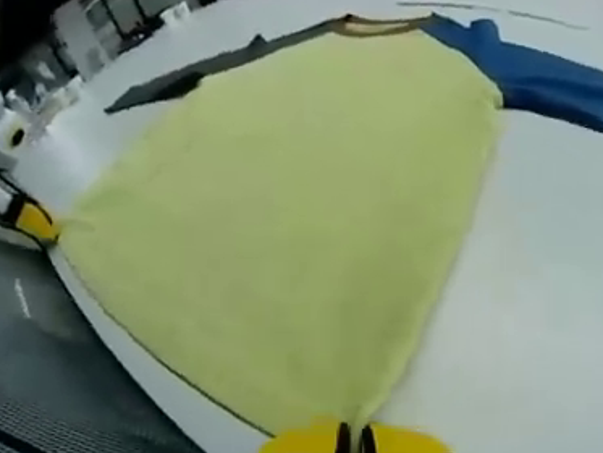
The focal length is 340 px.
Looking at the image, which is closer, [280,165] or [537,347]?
[537,347]

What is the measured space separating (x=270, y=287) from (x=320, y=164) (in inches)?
3.43

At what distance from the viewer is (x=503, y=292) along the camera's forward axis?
122mm

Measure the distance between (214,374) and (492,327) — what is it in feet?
0.40

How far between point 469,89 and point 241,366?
235mm

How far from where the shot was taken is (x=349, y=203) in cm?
18.1

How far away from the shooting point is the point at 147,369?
0.520 ft

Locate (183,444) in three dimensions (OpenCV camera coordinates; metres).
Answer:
(-0.059, 0.096, 0.127)

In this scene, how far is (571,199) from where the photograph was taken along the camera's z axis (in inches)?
5.39

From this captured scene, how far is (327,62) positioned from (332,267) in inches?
9.91

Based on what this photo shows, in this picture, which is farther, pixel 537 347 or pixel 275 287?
pixel 275 287

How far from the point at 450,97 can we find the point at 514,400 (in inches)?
7.99

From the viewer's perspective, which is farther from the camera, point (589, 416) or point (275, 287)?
point (275, 287)

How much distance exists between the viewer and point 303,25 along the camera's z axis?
1.575ft

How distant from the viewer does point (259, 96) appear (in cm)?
31.7

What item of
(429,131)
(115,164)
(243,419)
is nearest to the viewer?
(243,419)

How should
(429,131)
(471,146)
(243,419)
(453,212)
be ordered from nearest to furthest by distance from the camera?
1. (243,419)
2. (453,212)
3. (471,146)
4. (429,131)

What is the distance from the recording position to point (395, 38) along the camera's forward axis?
32.6 cm

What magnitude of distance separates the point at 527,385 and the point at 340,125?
19.8cm

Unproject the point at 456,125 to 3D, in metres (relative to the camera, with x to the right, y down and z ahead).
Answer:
(0.096, -0.068, 0.196)

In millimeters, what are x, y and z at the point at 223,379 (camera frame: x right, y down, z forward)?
(-37, 67, 140)

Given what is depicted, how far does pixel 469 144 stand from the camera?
181mm

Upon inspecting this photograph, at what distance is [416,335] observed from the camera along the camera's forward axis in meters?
0.12
